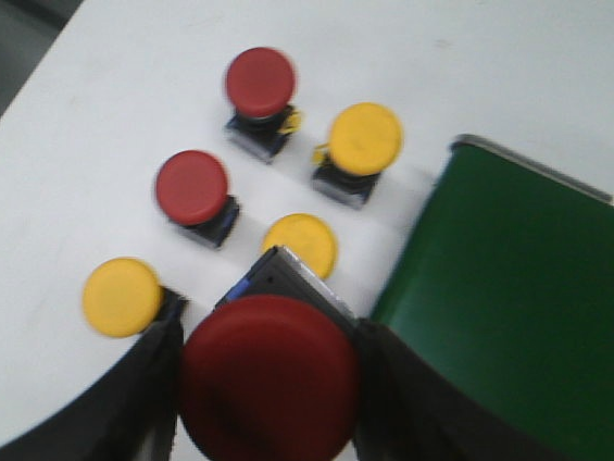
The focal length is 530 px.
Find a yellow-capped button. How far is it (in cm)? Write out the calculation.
Position in the image: (122, 294)
Opposite edges: (83, 297), (162, 297)
Apparent span = 162 − 83 = 79 px
Actual span ≈ 3.8 cm
Depth = focal length × actual span ÷ apparent span = 530 × 3.8 ÷ 79 = 25.5 cm
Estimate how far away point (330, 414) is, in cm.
11.2
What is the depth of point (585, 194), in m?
0.27
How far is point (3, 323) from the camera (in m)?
0.33
